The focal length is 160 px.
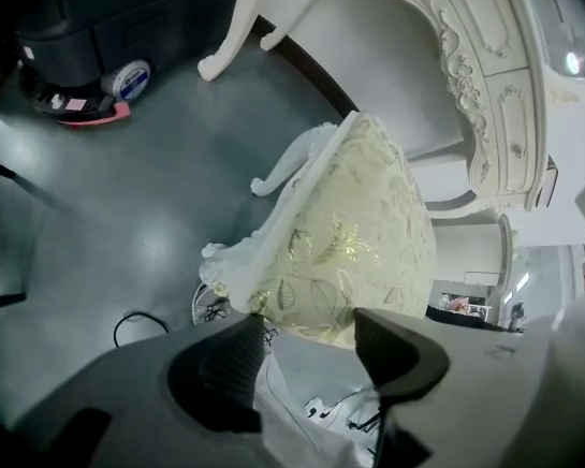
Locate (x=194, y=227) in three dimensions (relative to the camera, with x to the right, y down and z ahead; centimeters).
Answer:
(-25.8, -1.9, 39.7)

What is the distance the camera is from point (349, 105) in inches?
26.87

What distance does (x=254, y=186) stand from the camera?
470 millimetres

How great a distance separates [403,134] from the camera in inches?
26.99

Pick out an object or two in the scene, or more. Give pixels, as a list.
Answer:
- dressing table [494,92]

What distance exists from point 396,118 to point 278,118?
606 mm

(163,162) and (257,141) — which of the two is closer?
(163,162)

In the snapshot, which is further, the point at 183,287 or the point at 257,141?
the point at 257,141

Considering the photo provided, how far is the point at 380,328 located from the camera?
6.0 centimetres

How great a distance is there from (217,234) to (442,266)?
4.241 ft

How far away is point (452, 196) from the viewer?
0.792 m

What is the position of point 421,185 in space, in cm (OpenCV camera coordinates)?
(84.6, -32.9, 86.9)

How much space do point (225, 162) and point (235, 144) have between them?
0.072 meters

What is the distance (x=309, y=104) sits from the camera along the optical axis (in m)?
0.629

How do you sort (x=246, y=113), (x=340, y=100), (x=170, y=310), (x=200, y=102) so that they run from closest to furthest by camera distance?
(x=170, y=310)
(x=200, y=102)
(x=246, y=113)
(x=340, y=100)

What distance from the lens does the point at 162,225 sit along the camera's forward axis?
35.2 cm

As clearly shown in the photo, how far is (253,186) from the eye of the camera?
0.472 meters

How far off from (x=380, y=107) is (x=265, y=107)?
0.572 metres
